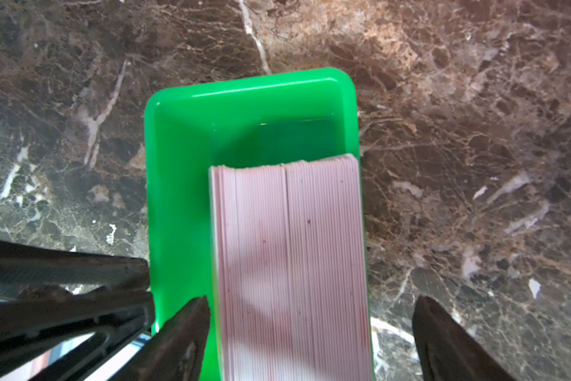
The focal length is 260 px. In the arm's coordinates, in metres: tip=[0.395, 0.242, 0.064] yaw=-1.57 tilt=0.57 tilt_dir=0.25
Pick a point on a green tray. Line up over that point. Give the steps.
Green tray: pixel (207, 121)
Going straight down, the gripper lands at: (310, 307)
Offset right in the image ≈ -0.059 m
Offset up in the image ≈ 0.074 m
Image right, in the arm's axes = (cos(yaw), sin(yaw)) = (cos(-1.57), sin(-1.57)) = (0.001, -1.000)
Image up, in the arm's axes = (-sin(yaw), cos(yaw)) = (1.000, 0.001)
Move = offset right × image right + offset up × image up = -0.059 × (0.001, -1.000) + 0.074 × (1.000, 0.001) = (0.074, 0.059) m
Goal = tip + move = (0.395, 0.242) + (0.074, 0.059) = (0.469, 0.301) m
Distance to move = √(0.074² + 0.059²) = 0.095 m
Lined up already (within 0.02 m)? 0.095 ≥ 0.02, so no
